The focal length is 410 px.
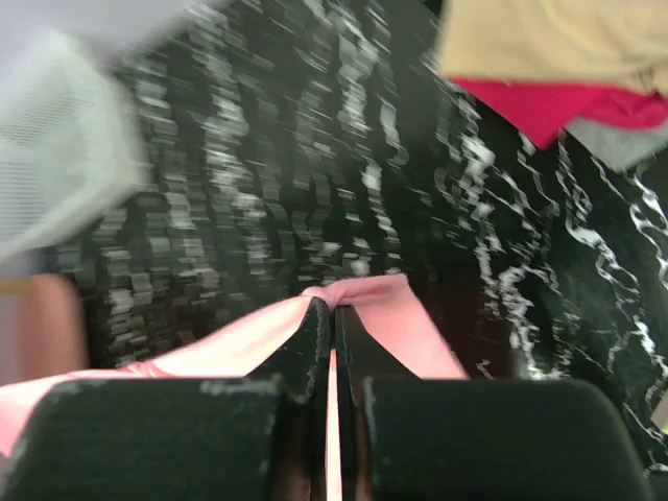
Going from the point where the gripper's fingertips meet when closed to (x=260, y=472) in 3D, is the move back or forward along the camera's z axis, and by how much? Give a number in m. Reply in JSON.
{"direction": "back", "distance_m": 0.116}

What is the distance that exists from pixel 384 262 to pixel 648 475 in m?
0.325

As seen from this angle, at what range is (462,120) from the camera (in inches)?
17.75

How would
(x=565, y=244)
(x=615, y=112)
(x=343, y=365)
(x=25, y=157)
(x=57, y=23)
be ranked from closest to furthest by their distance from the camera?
(x=343, y=365)
(x=615, y=112)
(x=565, y=244)
(x=57, y=23)
(x=25, y=157)

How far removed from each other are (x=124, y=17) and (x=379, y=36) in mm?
406

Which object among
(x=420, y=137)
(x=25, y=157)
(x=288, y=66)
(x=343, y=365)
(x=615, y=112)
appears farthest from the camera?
(x=25, y=157)

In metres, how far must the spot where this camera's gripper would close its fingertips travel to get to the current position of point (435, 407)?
0.117

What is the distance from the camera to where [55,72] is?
0.655m

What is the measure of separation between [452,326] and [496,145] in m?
0.201

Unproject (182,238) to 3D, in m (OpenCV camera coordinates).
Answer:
(-0.238, -0.025, 0.623)

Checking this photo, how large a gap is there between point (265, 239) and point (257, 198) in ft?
0.191

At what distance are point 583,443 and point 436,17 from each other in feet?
1.734

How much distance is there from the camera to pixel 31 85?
66.6 centimetres

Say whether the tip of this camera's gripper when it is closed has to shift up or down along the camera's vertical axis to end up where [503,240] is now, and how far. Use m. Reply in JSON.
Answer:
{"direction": "up", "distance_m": 0.035}

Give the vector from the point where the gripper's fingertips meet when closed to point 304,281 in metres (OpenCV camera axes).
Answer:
(-0.042, 0.015, 0.383)

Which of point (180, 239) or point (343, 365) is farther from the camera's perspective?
point (180, 239)

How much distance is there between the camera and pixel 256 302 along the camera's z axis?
1.852ft

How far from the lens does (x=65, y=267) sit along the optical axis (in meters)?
0.742

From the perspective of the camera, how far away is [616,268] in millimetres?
389

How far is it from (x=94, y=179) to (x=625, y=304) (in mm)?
666

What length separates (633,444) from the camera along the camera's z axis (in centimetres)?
38.2

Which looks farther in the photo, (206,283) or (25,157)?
(25,157)

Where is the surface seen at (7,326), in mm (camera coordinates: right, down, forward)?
(-626, 135, 766)

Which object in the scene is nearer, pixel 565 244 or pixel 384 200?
pixel 565 244

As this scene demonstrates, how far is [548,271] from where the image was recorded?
0.414m

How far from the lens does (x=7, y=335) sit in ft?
2.513

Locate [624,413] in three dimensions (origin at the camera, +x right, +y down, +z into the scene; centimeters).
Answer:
(27.3, 15.2, 38.6)
